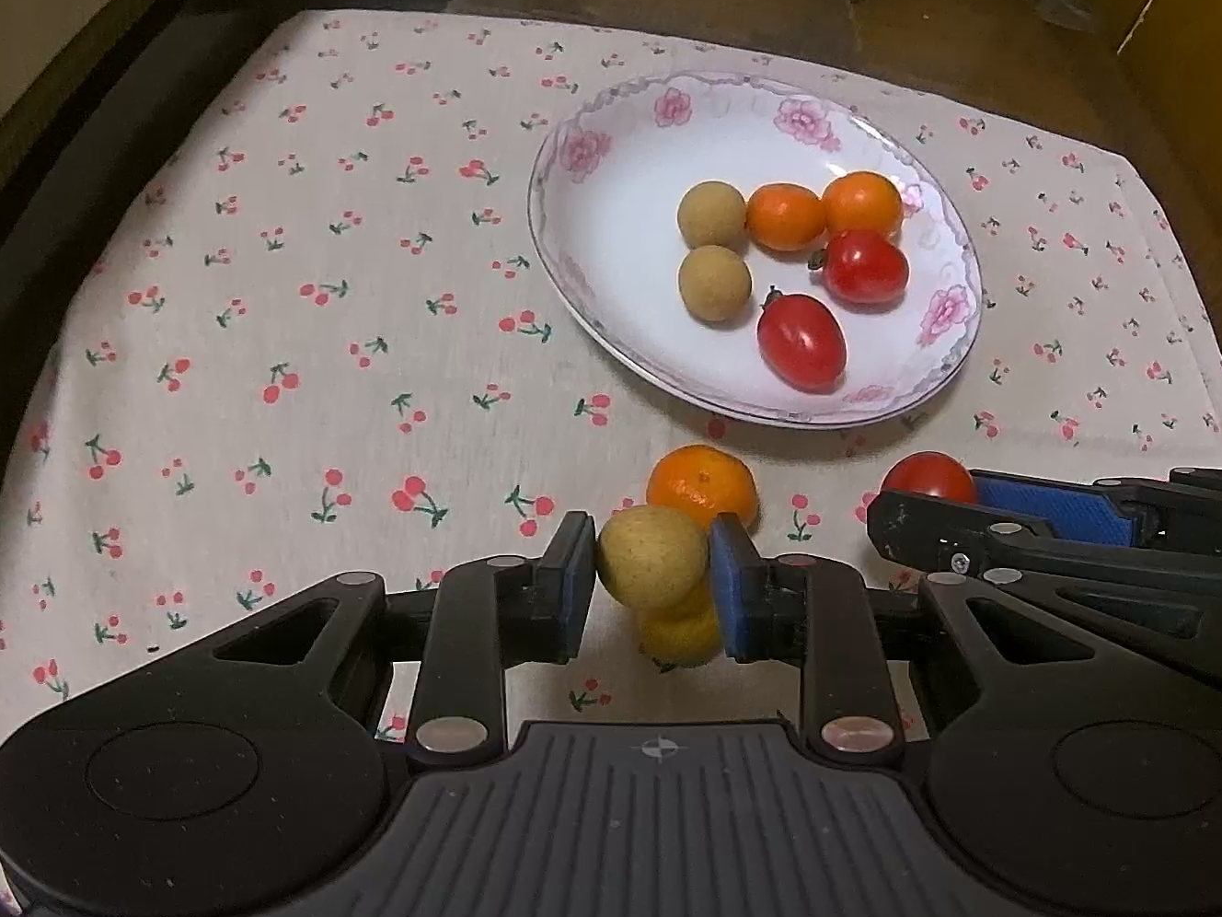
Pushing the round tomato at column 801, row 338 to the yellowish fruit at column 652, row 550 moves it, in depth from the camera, closer
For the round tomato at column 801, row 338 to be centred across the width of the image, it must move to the left.
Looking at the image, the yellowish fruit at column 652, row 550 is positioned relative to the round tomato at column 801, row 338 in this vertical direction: down.
